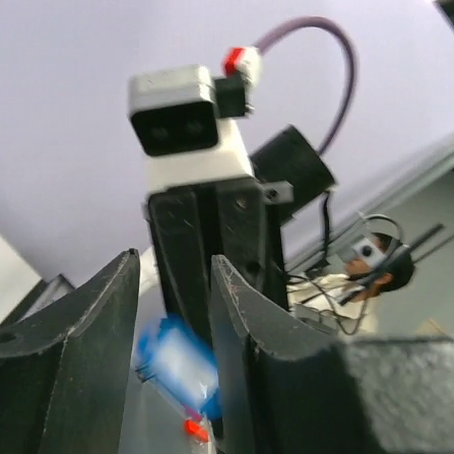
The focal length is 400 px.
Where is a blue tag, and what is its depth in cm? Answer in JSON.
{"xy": [175, 360], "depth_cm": 16.8}
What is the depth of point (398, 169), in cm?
78.0
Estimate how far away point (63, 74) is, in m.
0.771
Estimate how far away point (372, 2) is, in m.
0.707
